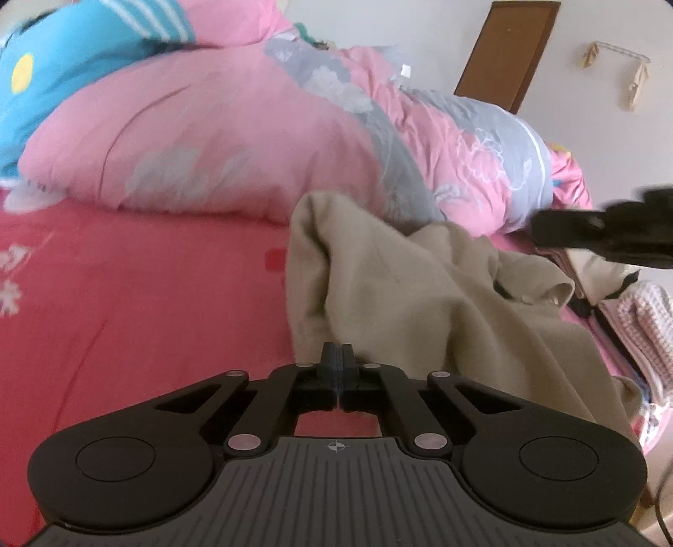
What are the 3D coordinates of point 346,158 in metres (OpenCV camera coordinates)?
(0.011, -0.147, 0.368)

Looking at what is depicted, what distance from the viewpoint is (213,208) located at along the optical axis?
32.5cm

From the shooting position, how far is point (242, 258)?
1.001 ft

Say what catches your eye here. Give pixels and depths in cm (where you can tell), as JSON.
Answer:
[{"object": "red sheet", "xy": [147, 303], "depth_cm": 21.6}, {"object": "pink quilt", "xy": [202, 139], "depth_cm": 28.3}, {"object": "blue pillow", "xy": [63, 63]}, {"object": "garment", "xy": [421, 295]}]

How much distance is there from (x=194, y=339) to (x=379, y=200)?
28.5 centimetres

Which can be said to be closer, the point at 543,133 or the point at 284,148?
the point at 284,148

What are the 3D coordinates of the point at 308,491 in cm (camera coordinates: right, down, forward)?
(-0.5, 3.9, 4.8)

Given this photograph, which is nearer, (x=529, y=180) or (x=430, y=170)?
(x=430, y=170)

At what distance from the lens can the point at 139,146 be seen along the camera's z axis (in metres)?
0.252

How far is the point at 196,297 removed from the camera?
0.243 m

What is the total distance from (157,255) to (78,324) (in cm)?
10.8

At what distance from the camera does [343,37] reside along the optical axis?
1893 millimetres

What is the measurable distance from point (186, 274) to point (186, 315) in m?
0.048

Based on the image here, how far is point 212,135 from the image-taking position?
0.288m

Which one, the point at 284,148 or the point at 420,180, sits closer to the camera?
the point at 284,148

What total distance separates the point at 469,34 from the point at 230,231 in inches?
114.90

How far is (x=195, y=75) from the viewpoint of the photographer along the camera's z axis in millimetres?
288

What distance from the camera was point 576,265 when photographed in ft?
1.680
